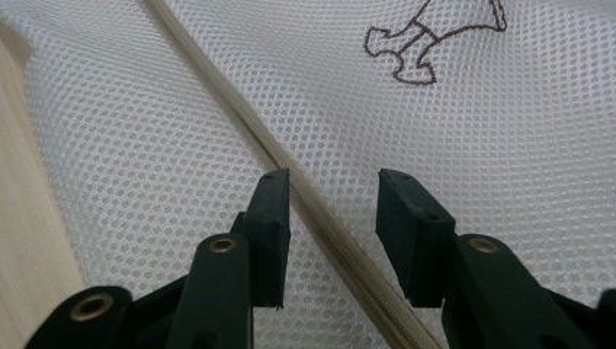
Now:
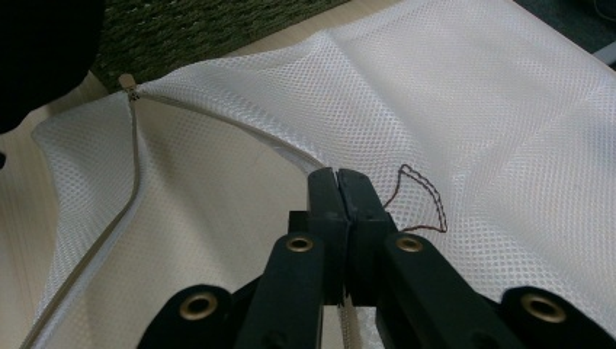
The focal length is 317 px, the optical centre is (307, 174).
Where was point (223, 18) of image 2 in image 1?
out of view
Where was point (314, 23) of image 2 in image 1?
out of view
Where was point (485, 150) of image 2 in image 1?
out of view
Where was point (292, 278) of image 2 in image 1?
on the gripper
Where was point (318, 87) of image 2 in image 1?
out of view
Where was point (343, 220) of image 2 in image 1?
on the gripper
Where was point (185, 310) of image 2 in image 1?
on the gripper
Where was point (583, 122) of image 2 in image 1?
out of view
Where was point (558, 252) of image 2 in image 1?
out of view
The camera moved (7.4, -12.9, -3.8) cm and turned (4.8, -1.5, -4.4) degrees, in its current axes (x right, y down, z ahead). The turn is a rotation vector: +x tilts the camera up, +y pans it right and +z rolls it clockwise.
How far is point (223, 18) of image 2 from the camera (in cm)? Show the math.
In image 1: out of view, so can't triangulate
Depth by eye ≈ 27.9 cm
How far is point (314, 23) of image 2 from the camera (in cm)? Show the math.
In image 1: out of view, so can't triangulate
Depth by eye ≈ 33.4 cm
